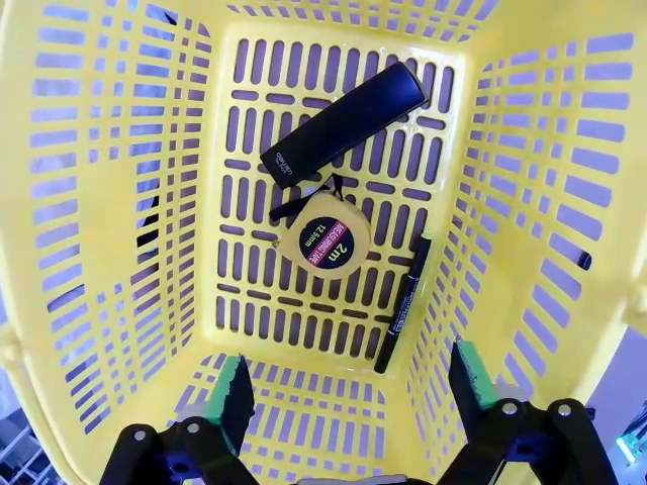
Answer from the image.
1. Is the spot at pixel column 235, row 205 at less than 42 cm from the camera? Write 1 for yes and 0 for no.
1
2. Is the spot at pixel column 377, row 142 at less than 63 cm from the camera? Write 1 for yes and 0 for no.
1
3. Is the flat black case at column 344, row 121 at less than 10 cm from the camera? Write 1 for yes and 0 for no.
0
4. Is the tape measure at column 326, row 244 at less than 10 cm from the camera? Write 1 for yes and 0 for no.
0
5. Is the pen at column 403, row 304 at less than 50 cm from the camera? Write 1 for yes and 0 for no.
1
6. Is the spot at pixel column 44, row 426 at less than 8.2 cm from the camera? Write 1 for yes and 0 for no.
0
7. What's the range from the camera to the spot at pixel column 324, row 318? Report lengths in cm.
30.6
